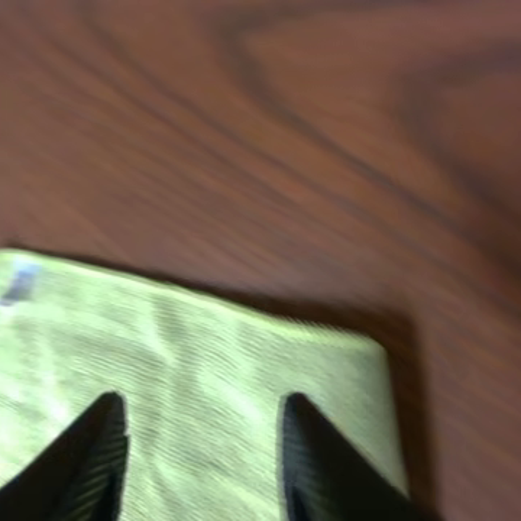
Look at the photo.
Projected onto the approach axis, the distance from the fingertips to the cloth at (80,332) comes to 0.129 m.
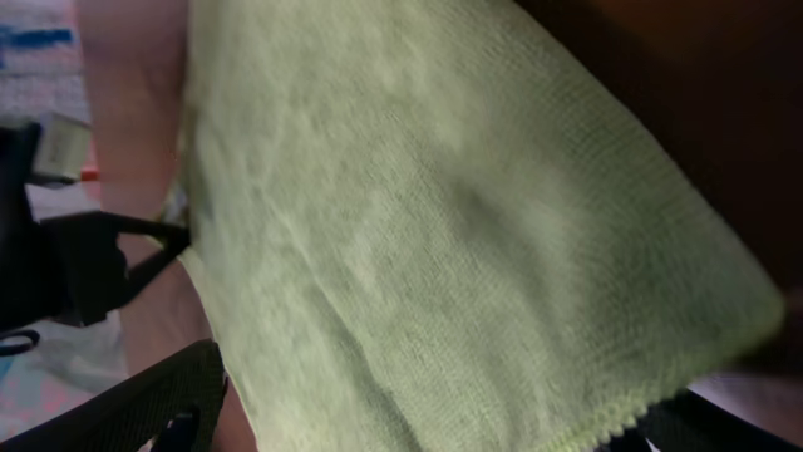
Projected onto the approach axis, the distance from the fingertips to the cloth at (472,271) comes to 0.027 m.
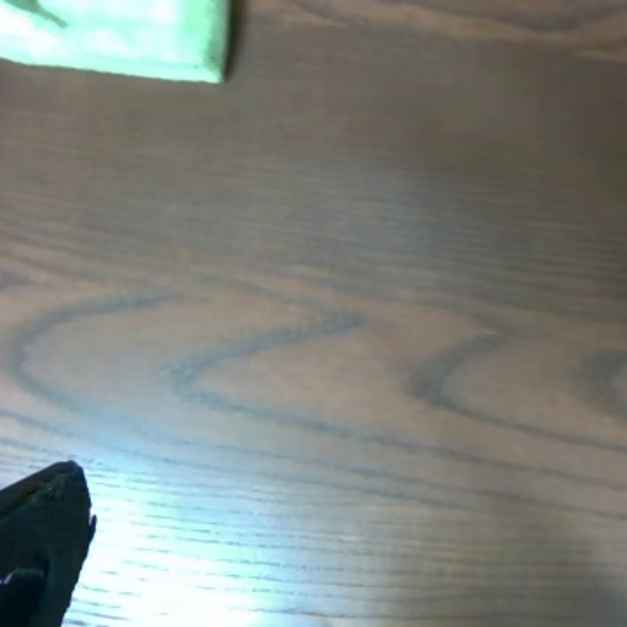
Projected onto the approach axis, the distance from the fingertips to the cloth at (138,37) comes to 0.307 m.
